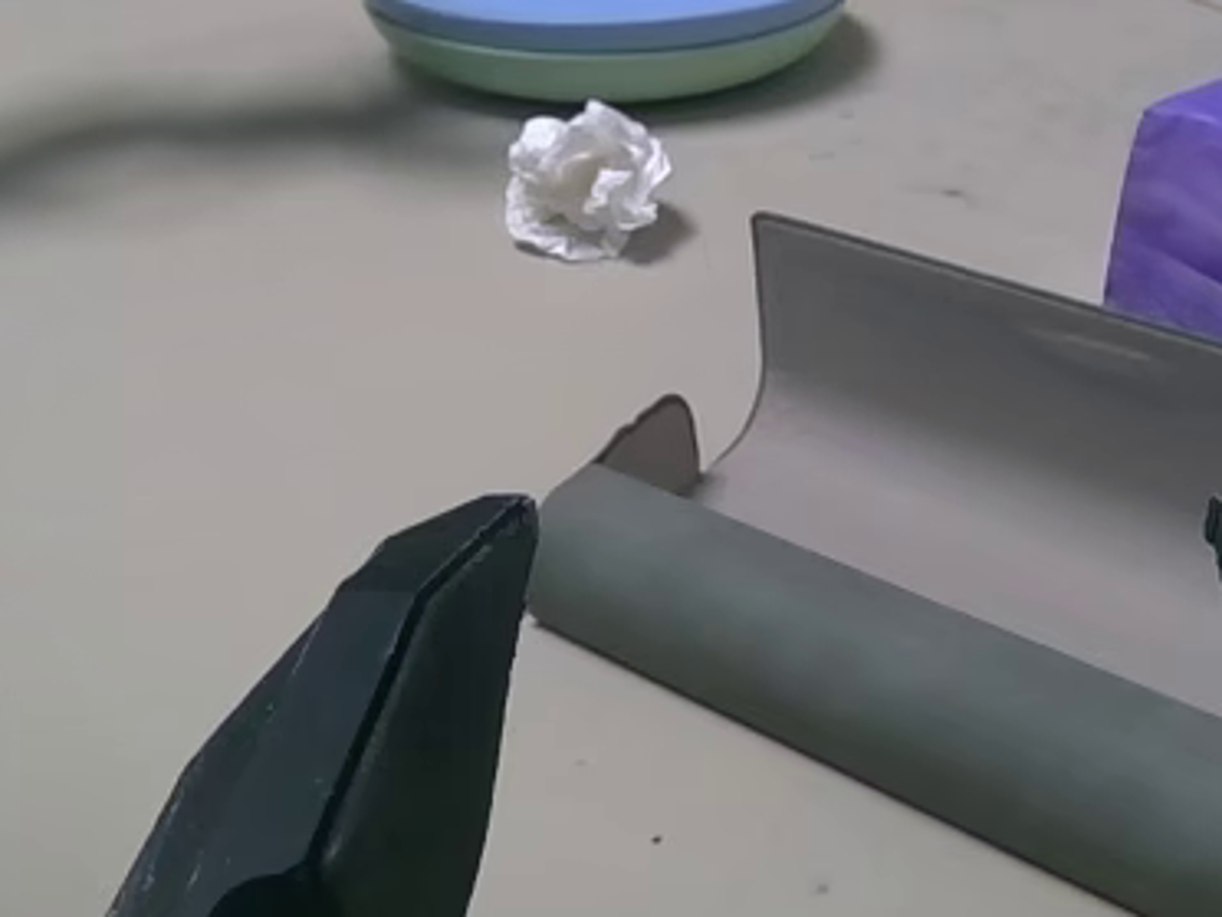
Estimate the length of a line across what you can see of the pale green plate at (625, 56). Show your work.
Physical span ≈ 14.6 cm
Edge pixels: (406, 61), (810, 52)
Span in pixels = √((810 − 406)² + (61 − 52)²) = 404 px
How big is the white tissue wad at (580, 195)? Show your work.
Physical span ≈ 4.4 cm
Edge pixels: (562, 259), (606, 107)
Span in pixels = √((606 − 562)² + (259 − 107)²) = 158 px
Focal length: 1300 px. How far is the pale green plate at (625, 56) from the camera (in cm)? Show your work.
Distance from the camera = focal length × physical span / span in pixels = 1300 × 14.6 / 404 = 47.0 cm
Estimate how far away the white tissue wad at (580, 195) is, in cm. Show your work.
Distance from the camera = focal length × physical span / span in pixels = 1300 × 4.4 / 158 = 36.2 cm
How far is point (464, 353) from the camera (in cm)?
32.7
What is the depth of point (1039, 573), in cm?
26.0
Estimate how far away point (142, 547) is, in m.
0.261
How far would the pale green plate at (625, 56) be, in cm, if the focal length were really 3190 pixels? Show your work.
Distance from the camera = focal length × physical span / span in pixels = 3190 × 14.6 / 404 = 115.3 cm
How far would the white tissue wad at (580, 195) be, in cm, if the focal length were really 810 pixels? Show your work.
Distance from the camera = focal length × physical span / span in pixels = 810 × 4.4 / 158 = 22.6 cm
